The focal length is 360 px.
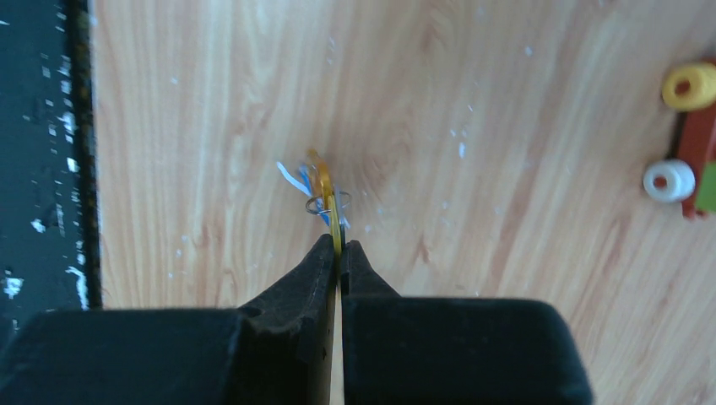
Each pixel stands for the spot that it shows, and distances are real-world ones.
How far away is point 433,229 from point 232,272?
13.7 cm

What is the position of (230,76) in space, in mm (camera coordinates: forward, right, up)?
(195, -67, 67)

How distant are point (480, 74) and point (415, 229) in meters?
0.11

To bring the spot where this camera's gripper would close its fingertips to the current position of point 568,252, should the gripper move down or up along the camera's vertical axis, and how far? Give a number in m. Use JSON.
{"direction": "down", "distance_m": 0.022}

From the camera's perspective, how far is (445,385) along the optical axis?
0.03 meters

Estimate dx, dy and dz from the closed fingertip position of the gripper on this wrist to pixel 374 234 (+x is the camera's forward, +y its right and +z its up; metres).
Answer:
(0.094, 0.019, -0.005)

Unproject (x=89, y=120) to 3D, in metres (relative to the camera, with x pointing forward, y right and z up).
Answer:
(0.193, -0.143, 0.043)

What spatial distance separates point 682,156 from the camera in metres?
0.25

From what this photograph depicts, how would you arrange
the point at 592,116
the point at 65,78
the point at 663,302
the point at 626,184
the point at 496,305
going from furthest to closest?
the point at 663,302, the point at 626,184, the point at 592,116, the point at 65,78, the point at 496,305

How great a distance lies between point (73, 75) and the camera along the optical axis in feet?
0.60

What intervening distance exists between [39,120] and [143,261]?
0.306ft

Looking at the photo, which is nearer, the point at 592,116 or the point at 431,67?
the point at 431,67

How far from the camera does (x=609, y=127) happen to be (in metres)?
0.25

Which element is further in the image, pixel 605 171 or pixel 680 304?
pixel 680 304

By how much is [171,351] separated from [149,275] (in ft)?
0.74

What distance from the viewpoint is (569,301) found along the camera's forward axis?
0.975 feet

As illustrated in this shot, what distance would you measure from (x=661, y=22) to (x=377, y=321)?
0.982 ft

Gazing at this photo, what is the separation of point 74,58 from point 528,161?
0.890 ft

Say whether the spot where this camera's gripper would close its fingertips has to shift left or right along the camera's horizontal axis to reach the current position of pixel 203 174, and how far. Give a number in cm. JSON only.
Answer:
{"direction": "left", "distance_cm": 8.2}

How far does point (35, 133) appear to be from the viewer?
18.8 centimetres

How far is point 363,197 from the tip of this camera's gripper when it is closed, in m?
0.09

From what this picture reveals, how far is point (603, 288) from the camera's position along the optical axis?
298 mm

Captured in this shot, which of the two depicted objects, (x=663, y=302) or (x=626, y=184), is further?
(x=663, y=302)

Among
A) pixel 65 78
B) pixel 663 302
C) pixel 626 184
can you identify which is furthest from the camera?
pixel 663 302

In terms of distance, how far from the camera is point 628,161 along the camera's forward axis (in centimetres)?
25.9

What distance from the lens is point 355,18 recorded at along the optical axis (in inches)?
7.70

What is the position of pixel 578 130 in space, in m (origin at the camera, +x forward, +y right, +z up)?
(0.243, 0.152, 0.047)
